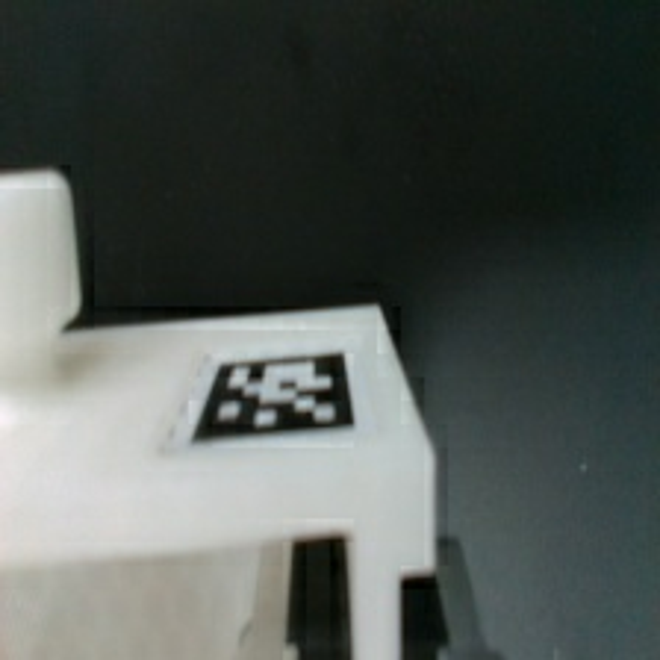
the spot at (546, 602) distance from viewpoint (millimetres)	112
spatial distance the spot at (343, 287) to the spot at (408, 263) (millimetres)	14
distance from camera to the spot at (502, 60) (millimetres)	94
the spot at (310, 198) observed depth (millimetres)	97
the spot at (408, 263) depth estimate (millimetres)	100
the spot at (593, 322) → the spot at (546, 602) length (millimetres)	39
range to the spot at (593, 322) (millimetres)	103
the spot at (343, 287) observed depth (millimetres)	100
